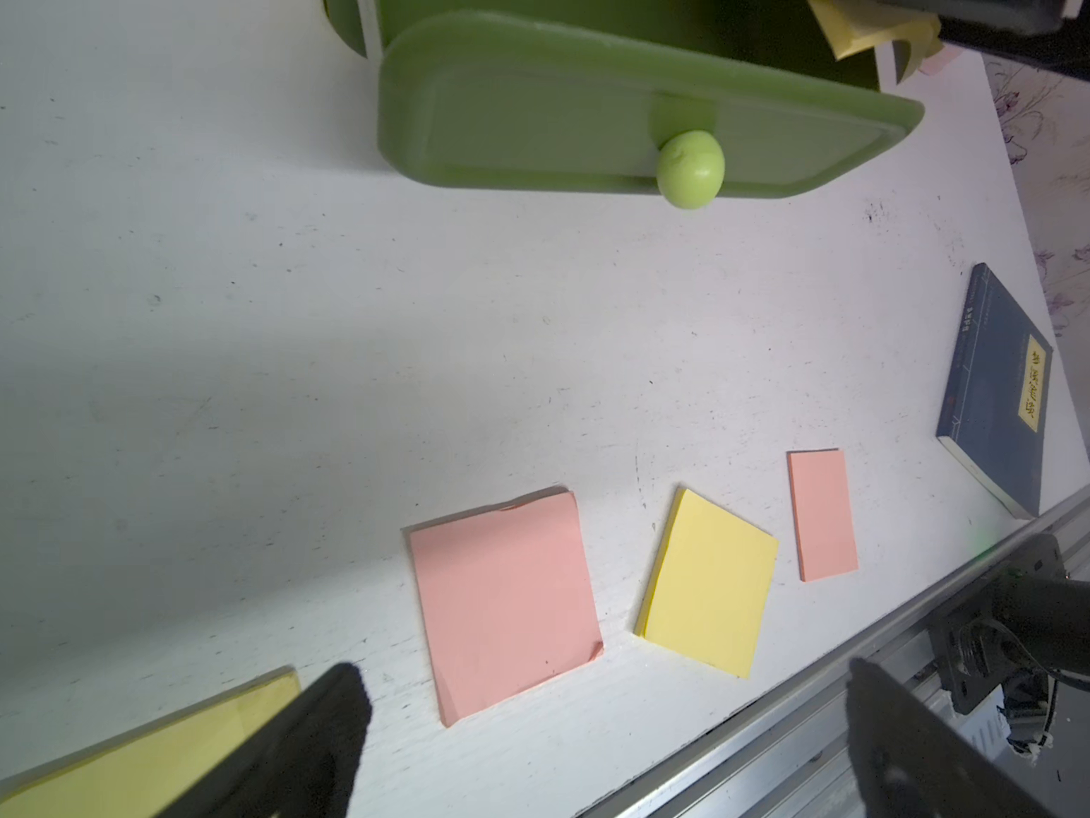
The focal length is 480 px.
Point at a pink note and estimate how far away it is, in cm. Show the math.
Location: (504, 581)
Edges: (425, 625), (591, 593)
Apparent size = √((591 − 425)² + (625 − 593)²) = 169 px
True size ≈ 7.5 cm
Distance from the camera = focal length × true size ÷ apparent size = 480 × 7.5 ÷ 169 = 21.3 cm
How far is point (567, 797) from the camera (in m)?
0.221
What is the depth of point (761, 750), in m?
0.274
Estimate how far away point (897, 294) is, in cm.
39.4
